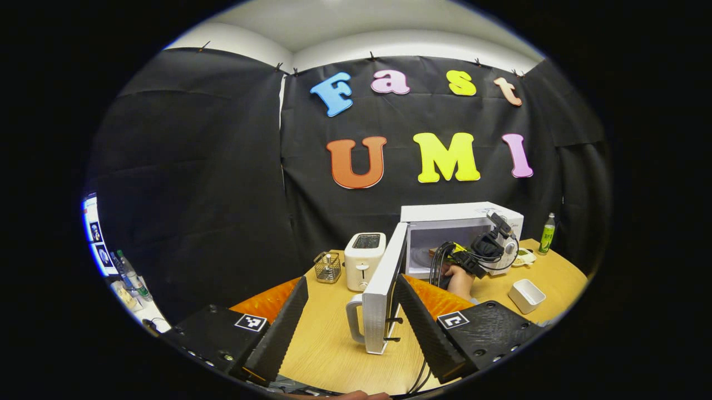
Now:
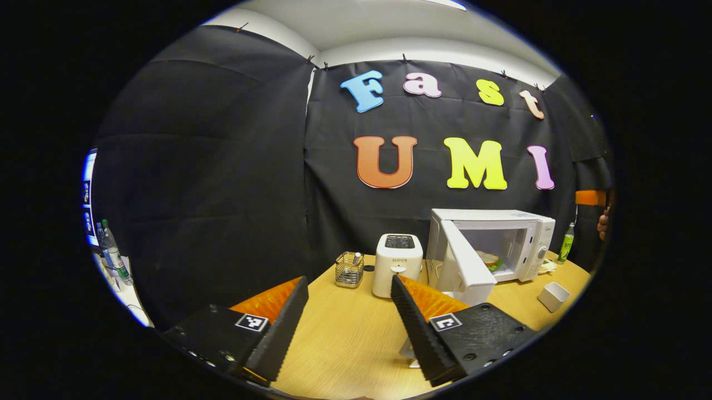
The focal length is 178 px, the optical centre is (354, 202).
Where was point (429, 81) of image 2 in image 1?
[397, 78]
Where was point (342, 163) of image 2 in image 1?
[318, 168]
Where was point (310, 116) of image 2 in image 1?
[284, 125]
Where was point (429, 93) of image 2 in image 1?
[397, 90]
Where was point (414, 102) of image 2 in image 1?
[383, 101]
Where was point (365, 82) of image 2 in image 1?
[333, 85]
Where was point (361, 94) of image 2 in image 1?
[331, 98]
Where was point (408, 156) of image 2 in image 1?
[378, 156]
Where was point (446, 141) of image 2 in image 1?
[415, 137]
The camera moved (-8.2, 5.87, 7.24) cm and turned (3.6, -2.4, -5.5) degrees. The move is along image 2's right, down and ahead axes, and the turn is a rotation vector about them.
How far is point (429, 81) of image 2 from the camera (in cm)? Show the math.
Match in image 1: (397, 78)
Lens distortion: too large to triangulate
Estimated depth: about 79.0 cm
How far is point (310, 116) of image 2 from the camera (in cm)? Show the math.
Match in image 1: (284, 125)
Lens distortion: too large to triangulate
Estimated depth: about 91.4 cm
